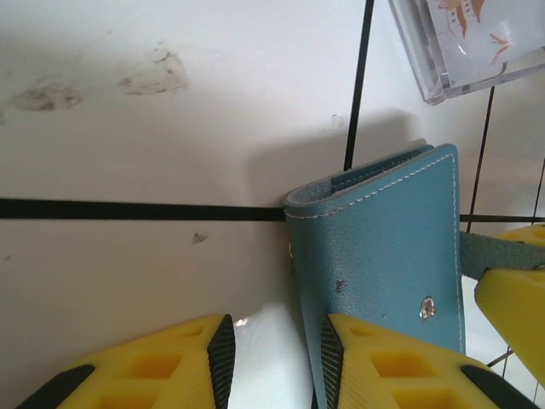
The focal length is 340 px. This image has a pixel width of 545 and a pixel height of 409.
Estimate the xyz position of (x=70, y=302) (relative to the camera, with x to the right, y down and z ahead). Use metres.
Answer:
(-0.042, 0.020, 0.070)

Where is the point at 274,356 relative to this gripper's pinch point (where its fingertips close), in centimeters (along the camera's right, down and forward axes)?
(0.0, 1.3, 1.3)

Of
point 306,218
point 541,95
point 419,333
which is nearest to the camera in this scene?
point 306,218

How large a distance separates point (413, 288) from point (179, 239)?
3.00 inches

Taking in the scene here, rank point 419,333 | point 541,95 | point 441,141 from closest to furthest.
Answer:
point 419,333 < point 441,141 < point 541,95

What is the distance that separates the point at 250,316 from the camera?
0.323 ft

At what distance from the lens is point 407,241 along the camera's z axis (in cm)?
10.3

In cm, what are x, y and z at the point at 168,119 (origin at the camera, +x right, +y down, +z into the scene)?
(-2.3, -2.0, 7.6)

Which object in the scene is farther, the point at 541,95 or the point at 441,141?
the point at 541,95

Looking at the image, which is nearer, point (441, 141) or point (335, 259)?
point (335, 259)

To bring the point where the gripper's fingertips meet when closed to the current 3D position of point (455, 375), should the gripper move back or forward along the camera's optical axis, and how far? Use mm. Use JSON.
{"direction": "back", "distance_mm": 34}

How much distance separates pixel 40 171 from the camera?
6.3 centimetres

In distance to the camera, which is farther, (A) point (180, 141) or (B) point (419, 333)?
(B) point (419, 333)

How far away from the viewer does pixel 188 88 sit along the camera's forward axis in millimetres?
78

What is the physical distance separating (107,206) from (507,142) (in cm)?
20.7

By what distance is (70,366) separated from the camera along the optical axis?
0.231 ft

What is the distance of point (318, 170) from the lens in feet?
0.346

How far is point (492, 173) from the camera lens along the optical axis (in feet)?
0.599

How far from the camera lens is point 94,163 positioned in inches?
2.70

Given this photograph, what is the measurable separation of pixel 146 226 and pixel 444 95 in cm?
12.1

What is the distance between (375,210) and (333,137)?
29 millimetres

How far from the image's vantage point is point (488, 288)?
121 millimetres

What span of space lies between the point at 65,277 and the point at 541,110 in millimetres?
267

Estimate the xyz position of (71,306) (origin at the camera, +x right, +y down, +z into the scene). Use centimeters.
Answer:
(-4.2, 2.1, 7.0)

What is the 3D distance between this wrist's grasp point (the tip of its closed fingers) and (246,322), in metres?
0.009

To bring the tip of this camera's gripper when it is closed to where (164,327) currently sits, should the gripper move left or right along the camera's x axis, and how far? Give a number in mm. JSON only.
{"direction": "left", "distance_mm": 28}
